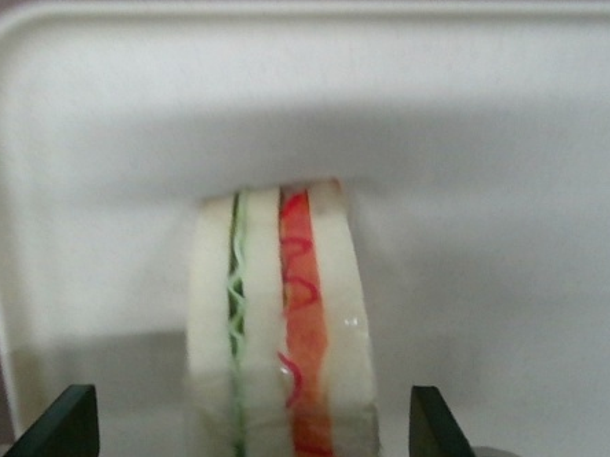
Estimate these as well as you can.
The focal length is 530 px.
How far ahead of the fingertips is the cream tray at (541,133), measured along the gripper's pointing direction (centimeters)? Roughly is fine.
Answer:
The cream tray at (541,133) is 3 centimeters ahead.
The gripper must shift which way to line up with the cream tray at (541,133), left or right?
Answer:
Right for the cream tray at (541,133).
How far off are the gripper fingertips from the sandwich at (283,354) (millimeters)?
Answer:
About 28 millimeters.
